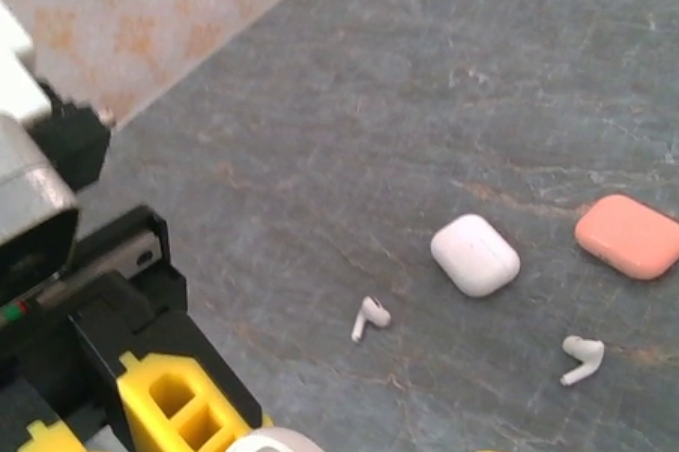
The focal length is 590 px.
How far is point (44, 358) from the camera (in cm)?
15.4
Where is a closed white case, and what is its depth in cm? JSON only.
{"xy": [475, 254], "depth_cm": 39.6}
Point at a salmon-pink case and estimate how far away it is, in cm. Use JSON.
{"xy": [630, 235], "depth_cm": 36.5}
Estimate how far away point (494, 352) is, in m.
0.376
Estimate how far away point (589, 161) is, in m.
0.427
